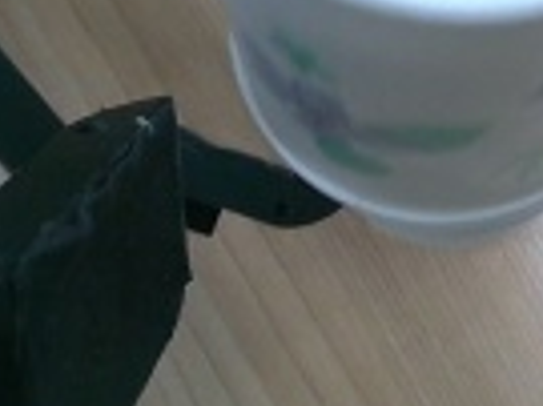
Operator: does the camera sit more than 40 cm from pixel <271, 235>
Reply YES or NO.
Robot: NO
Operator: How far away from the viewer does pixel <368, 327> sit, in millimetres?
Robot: 248 mm
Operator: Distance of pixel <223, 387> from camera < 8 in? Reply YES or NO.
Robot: NO
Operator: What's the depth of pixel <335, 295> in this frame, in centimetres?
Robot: 25.0 cm
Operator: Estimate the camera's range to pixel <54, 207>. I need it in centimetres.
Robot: 7.7 cm
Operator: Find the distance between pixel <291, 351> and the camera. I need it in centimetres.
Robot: 25.1 cm
